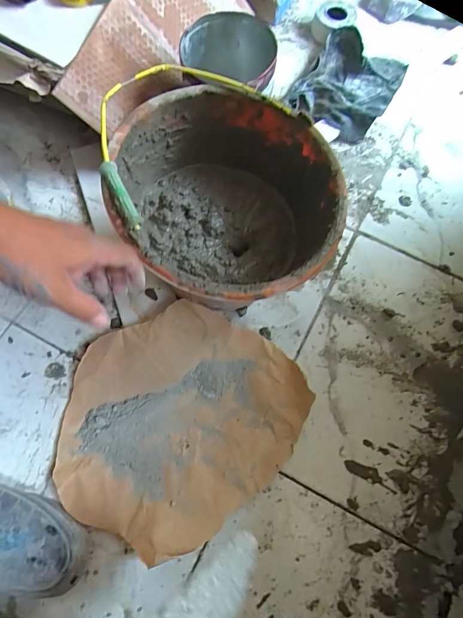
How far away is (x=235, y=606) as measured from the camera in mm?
310

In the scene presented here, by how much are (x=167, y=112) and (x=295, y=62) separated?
0.45m

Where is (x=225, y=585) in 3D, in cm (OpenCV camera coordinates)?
(-0.5, 21.8, 29.9)

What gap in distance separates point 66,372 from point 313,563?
0.42 meters

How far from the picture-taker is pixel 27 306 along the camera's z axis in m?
0.58

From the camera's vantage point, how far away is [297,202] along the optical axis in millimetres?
519

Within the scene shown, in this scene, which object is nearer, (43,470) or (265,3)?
(43,470)

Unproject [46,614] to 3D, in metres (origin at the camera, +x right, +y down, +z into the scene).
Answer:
(-0.222, 0.367, 0.455)

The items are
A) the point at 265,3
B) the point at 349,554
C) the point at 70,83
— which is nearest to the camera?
the point at 349,554

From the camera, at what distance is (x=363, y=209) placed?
0.66 meters

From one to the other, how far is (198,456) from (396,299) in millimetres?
389

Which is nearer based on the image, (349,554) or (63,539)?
(63,539)

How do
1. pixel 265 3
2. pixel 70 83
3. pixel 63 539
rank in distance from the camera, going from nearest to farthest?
1. pixel 63 539
2. pixel 70 83
3. pixel 265 3

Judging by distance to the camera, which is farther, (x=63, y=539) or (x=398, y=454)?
(x=398, y=454)

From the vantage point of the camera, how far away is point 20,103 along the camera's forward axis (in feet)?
2.39

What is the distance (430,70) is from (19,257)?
0.88 meters

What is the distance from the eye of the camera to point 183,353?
1.811ft

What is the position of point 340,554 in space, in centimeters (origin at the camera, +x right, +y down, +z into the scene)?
(14.1, 31.8, 49.1)

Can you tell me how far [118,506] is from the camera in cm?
48.6

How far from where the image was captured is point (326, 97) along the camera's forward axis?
28.07 inches

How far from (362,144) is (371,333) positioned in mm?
365

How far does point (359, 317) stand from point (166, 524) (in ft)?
1.32

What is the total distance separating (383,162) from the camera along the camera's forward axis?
69.9 centimetres
